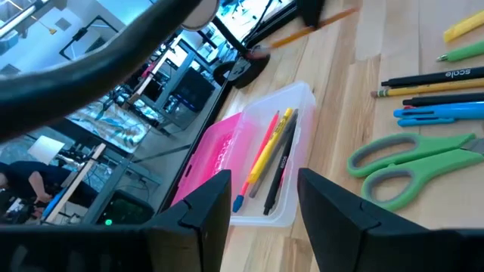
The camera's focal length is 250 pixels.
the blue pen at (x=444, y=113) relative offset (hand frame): 168 mm to the right; 3 mm up; 115 mm forward
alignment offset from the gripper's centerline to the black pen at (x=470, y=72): 197 mm to the right; 36 mm up
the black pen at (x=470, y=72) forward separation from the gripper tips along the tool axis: 134 mm
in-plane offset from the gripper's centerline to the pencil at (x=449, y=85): 187 mm to the right; 24 mm up
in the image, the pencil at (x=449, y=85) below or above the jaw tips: above
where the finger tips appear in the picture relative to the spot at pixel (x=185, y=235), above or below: above
